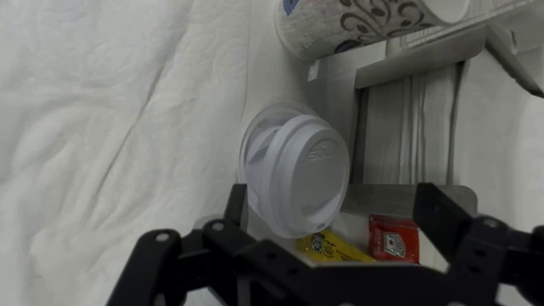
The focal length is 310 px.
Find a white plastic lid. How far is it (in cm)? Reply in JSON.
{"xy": [293, 170], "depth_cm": 17.8}
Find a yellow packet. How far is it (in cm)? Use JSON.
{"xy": [321, 245], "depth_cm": 24.7}
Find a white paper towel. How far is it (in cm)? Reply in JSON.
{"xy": [123, 69], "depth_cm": 17.3}
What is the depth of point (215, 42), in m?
0.207
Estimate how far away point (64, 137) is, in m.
0.155
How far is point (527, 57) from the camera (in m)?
0.323
